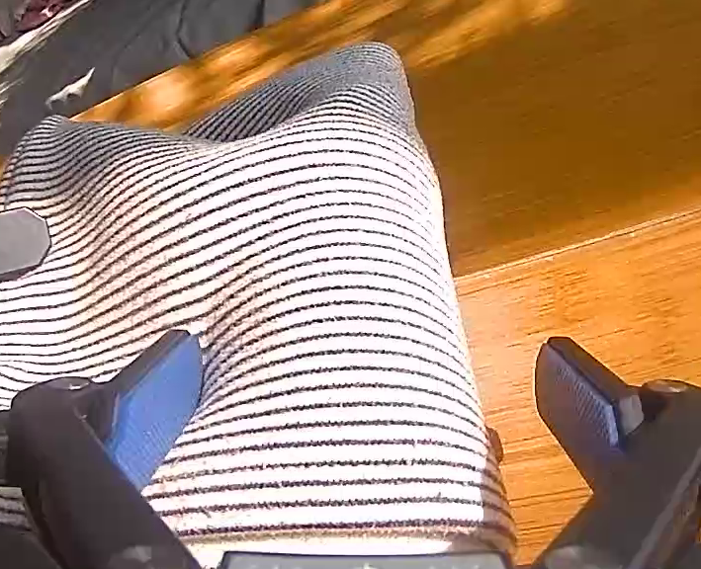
From the viewpoint of this photo, pixel (87, 52) is 92.0 centimeters away.
Pixel (201, 278) is farther from the camera than pixel (48, 457) by 10.1 centimeters.
The distance between the camera and pixel (508, 376) comes out to 20.7 centimeters.
Seen from the camera, pixel (205, 219) lies at a depth of 18.8 centimeters.
Straight-line distance, pixel (122, 8) to pixel (48, 457): 102.4 centimeters.
From the viewpoint of this photo, pixel (122, 8) is 96.9 centimeters away.
